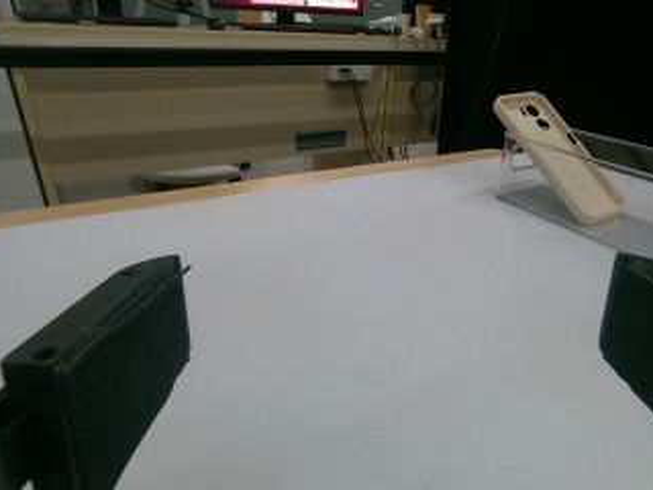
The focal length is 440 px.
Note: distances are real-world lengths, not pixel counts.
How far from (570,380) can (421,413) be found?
9.0 centimetres

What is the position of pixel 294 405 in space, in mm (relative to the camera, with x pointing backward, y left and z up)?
(-218, 15, -79)

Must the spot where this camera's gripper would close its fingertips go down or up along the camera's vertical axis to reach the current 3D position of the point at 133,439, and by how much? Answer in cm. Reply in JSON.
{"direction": "down", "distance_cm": 2.5}

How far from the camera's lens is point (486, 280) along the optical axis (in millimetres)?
329

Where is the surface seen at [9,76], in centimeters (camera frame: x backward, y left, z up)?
(-116.6, 81.9, 43.6)

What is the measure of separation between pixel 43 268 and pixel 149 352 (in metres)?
0.31

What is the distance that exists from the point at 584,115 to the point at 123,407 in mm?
1555

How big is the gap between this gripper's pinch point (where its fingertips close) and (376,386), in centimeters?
13.6

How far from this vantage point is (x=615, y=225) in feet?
1.40

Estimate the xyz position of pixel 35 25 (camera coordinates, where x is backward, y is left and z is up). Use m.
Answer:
(-1.155, 0.745, 0.564)

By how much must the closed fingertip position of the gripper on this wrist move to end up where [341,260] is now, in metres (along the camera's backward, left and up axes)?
(-0.240, 0.003, -0.006)

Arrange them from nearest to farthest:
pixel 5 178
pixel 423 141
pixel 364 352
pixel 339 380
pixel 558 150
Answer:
1. pixel 339 380
2. pixel 364 352
3. pixel 558 150
4. pixel 5 178
5. pixel 423 141

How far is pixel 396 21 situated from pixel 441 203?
1.76 meters

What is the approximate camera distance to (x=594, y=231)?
1.351 ft

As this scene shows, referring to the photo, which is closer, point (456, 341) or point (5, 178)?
point (456, 341)

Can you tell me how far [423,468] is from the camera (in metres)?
0.19

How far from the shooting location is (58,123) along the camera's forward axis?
1276 millimetres

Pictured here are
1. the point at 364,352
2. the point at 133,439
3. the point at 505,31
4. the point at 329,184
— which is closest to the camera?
the point at 133,439

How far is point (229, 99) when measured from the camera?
1445mm

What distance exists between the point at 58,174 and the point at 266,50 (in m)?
0.73

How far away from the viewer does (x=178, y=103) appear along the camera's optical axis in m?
1.39

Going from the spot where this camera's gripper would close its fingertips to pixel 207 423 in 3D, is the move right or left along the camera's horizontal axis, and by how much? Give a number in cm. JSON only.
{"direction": "left", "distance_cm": 7.0}

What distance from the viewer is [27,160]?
1252mm

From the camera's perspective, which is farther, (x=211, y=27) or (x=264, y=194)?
(x=211, y=27)

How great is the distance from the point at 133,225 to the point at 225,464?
269 mm

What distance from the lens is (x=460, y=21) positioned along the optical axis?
4.716ft

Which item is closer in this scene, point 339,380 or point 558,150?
point 339,380
